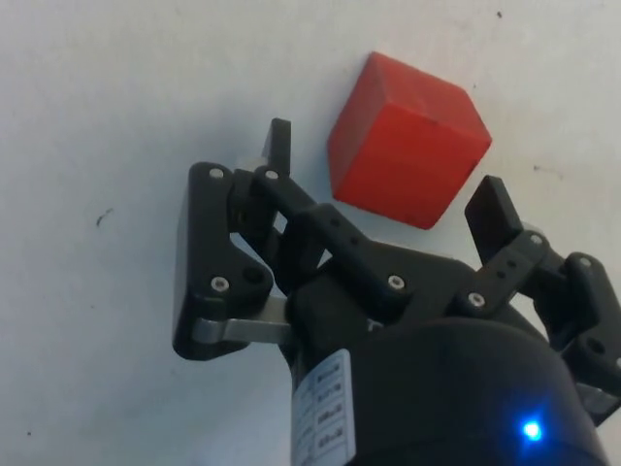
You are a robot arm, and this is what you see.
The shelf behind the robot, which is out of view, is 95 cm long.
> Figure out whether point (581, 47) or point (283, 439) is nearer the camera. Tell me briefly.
Between point (283, 439) and point (581, 47), the lens is nearest to point (581, 47).
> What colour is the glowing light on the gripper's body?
The glowing light is blue.
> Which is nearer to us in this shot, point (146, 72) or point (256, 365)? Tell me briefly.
Between point (146, 72) and point (256, 365), the one closer to the camera is point (146, 72).
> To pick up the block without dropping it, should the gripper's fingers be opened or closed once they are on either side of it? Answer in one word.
Closed
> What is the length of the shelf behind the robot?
The shelf behind the robot is 95 cm long.
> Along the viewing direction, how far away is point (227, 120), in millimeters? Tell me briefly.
Point (227, 120) is at a depth of 280mm.
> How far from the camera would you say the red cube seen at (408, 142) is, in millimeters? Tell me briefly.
In this image, the depth of the red cube seen at (408, 142) is roughly 230mm.
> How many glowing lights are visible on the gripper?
Just one
